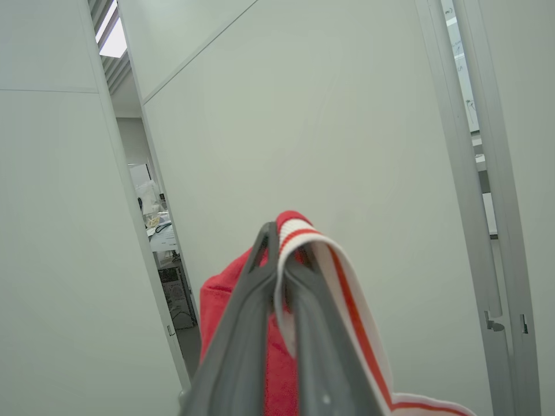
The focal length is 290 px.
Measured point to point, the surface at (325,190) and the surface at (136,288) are 66 centimetres apart.
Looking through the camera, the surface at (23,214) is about 66 centimetres away.
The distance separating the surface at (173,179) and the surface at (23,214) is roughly 45 centimetres.
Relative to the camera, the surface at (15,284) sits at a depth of 66 centimetres.
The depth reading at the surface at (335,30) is 56 centimetres.
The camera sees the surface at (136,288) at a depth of 87 centimetres.
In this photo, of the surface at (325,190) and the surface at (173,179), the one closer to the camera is the surface at (325,190).
